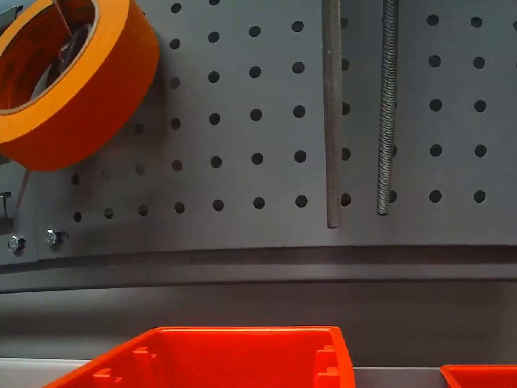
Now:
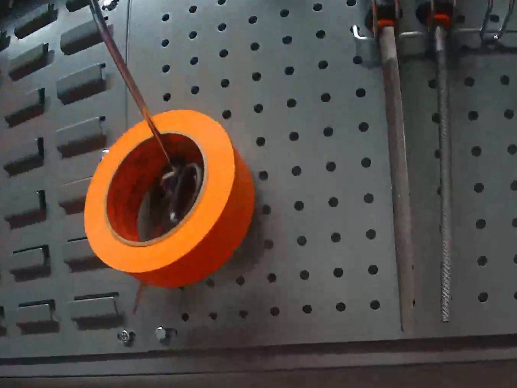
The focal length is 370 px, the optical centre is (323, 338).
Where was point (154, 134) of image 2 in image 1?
[53, 2]
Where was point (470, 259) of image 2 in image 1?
[421, 147]
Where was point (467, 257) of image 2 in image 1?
[417, 144]
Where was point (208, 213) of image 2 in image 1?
[88, 64]
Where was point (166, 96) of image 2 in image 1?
out of view
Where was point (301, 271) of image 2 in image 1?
[212, 157]
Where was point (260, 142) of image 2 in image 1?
[176, 9]
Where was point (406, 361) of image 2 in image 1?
[338, 276]
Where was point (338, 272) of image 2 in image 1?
[257, 158]
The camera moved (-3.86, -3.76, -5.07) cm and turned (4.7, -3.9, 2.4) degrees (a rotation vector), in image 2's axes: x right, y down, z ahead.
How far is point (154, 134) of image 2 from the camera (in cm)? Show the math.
Match in image 1: (53, 2)
Lens distortion: too large to triangulate
Estimated depth ≈ 23.1 cm
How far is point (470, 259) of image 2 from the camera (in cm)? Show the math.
Match in image 1: (421, 147)
Lens distortion: too large to triangulate
Estimated depth ≈ 25.5 cm
